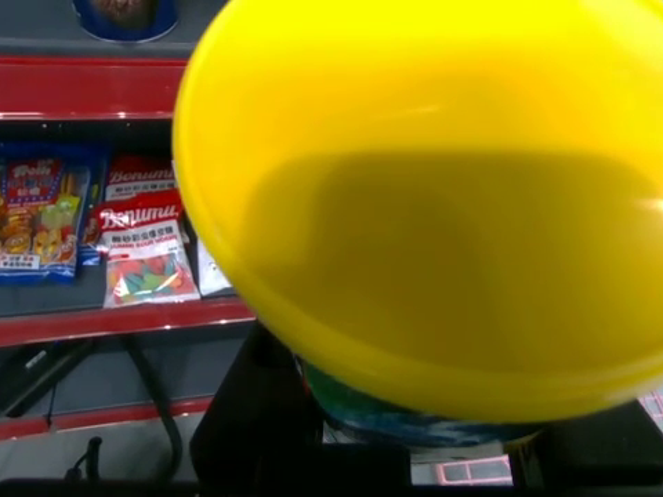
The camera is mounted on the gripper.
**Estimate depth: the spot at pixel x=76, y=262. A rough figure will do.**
67 centimeters.

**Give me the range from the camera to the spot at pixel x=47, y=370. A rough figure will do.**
97 centimeters.

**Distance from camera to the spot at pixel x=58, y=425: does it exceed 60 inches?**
No.

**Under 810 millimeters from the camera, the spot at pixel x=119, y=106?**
Yes.

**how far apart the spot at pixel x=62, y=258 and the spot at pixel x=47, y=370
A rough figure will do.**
44 centimeters.

